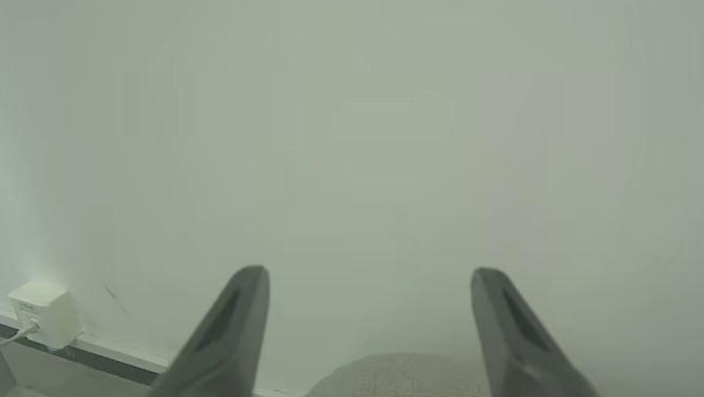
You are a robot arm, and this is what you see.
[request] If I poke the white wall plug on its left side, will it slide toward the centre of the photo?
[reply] Yes.
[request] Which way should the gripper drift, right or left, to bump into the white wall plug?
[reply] Left.
